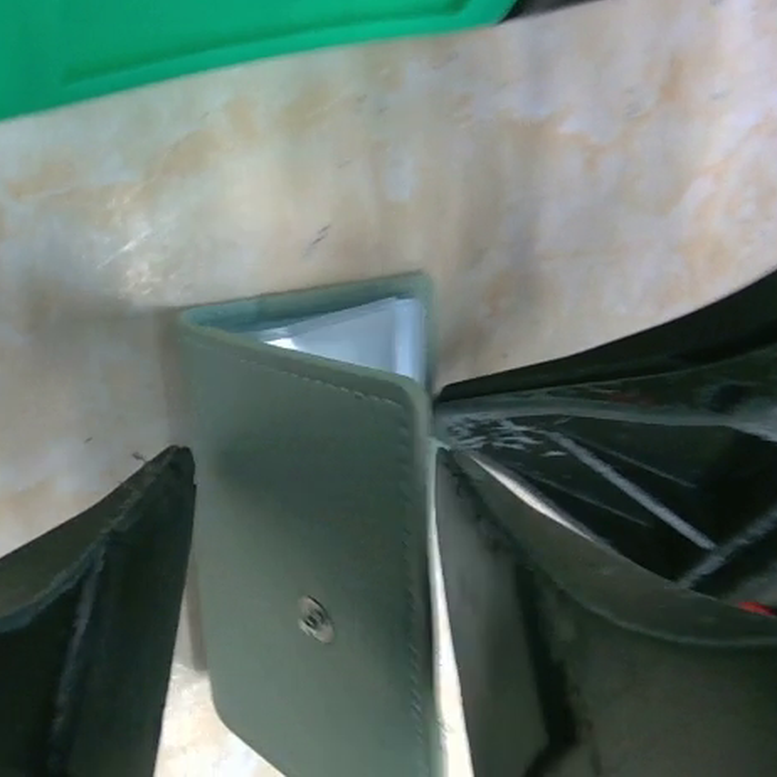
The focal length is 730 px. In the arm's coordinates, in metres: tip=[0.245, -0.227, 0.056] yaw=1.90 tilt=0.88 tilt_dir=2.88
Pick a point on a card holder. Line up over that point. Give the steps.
Card holder: pixel (311, 544)
Spot straight below the gripper: (313, 467)
Offset right in the image ≈ -0.004 m
Offset up in the image ≈ -0.014 m
Image right, in the arm's axes = (cos(yaw), sin(yaw)) = (cos(1.90), sin(1.90)) = (-0.323, 0.946)
Image up, in the arm's axes = (-sin(yaw), cos(yaw)) = (-0.946, -0.323)
Move = offset right * image right + offset up * image up = -0.004 * (-0.323, 0.946) + (-0.014) * (-0.946, -0.323) = (0.015, 0.001) m
Goal = tip + move = (0.245, -0.227) + (0.015, 0.001) = (0.260, -0.226) m
Length of the move = sqrt(0.015^2 + 0.001^2) = 0.015 m
Lined up to begin with (within 0.02 m)? 0.015 < 0.02, so yes
